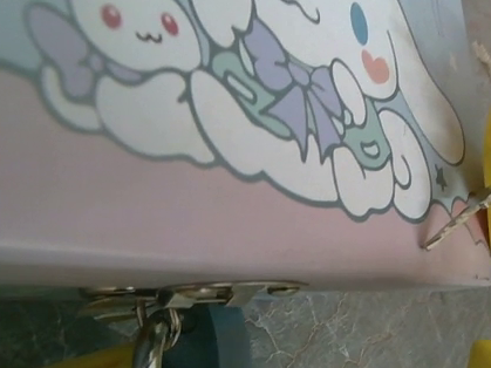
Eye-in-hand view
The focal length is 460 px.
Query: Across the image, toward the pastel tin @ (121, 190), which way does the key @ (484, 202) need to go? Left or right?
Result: Left
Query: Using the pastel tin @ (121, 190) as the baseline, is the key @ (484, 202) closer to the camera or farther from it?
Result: Farther
